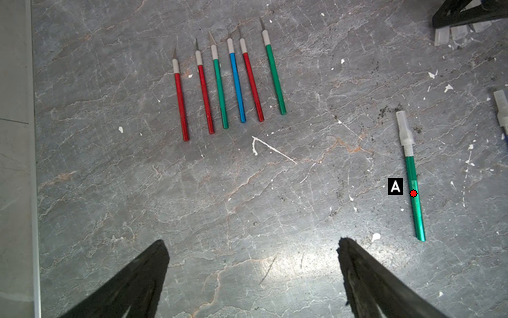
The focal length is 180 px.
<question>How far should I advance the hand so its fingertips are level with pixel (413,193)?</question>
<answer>Pixel (413,193) is 10.8 centimetres ahead.</answer>
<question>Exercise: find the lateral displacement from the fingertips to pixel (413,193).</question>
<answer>19.3 centimetres to the right or so.</answer>
